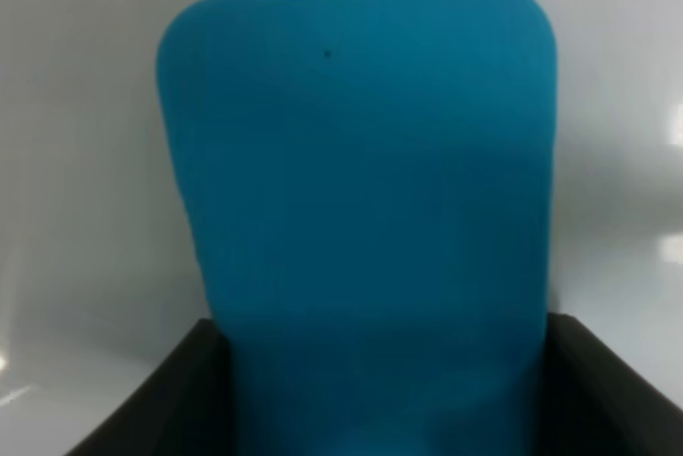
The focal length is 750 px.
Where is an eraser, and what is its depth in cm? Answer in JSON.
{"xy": [365, 177], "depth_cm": 10.8}
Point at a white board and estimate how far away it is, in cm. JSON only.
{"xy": [55, 92], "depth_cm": 11.6}
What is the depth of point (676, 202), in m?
0.116
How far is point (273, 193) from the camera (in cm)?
10.9
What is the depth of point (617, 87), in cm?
11.1
